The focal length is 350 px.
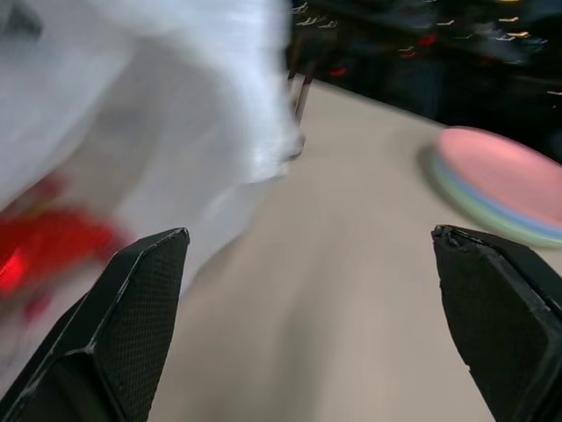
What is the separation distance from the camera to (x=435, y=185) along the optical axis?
398 mm

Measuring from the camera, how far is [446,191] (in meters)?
0.385

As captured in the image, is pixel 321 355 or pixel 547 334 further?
pixel 321 355

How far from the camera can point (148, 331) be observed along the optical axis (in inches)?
2.89

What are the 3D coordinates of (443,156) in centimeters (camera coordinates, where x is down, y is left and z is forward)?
(-6.1, -18.8, 38.6)

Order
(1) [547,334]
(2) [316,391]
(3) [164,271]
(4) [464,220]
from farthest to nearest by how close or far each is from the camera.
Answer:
(4) [464,220] > (2) [316,391] > (3) [164,271] > (1) [547,334]

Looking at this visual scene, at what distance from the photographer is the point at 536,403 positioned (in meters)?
0.061

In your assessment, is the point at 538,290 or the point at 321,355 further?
the point at 321,355

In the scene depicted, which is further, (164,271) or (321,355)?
(321,355)

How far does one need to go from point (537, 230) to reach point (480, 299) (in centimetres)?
31.4

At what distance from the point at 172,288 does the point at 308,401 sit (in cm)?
13.1

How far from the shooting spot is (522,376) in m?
0.063

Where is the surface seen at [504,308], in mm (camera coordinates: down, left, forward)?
(19, -45, 68)

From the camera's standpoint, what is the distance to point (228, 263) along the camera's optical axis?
0.792 feet

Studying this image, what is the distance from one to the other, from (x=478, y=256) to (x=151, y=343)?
0.075 metres

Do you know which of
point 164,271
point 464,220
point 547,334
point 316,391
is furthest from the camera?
point 464,220

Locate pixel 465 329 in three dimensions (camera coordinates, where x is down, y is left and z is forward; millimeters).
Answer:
(28, -46, 83)

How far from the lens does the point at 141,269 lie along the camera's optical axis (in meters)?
0.072

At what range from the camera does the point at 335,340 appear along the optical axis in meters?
0.214

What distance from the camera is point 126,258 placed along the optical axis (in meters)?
0.073

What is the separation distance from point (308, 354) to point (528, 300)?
0.161 metres

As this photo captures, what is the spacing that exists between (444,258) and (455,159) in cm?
34.6
